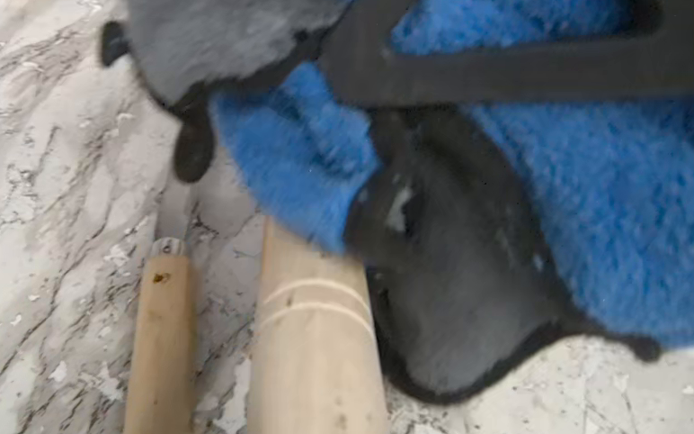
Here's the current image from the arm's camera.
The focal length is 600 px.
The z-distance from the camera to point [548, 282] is 12.4 centimetres.
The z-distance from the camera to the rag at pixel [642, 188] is 10.7 centimetres.
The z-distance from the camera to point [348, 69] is 11.4 centimetres.
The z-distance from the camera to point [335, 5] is 11.3 centimetres.
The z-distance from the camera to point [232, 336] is 23.6 centimetres.
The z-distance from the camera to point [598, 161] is 10.8 centimetres.
